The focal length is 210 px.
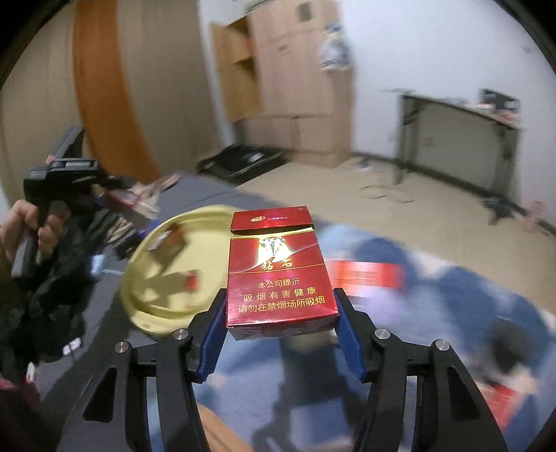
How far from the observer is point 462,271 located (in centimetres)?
26.6

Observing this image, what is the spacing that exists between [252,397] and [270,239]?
7.45 inches

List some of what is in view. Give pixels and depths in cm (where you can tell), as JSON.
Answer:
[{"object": "blue patterned blanket", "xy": [434, 313], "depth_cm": 23.2}, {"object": "basin", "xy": [146, 299]}]

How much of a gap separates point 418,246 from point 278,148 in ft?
5.398

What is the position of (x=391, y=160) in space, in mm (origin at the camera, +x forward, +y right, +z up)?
(1807, 1107, 771)

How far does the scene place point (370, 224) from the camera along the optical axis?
1266mm

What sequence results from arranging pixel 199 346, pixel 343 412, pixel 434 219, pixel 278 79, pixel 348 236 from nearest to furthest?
pixel 199 346 → pixel 343 412 → pixel 348 236 → pixel 434 219 → pixel 278 79

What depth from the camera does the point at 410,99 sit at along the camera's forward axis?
1.254 meters

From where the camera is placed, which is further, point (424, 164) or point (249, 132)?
point (249, 132)

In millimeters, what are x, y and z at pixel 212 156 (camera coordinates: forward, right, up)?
(2160, -702, 903)

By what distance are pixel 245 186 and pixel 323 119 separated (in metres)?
0.903

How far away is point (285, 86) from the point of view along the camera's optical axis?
62.71 inches

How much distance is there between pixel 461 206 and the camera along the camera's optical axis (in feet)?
4.239

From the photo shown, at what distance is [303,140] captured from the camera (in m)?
1.871

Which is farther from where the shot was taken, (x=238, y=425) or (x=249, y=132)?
(x=249, y=132)

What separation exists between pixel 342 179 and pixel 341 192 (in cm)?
24.0

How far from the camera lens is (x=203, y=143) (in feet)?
6.644

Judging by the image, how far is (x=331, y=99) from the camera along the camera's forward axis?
4.775ft
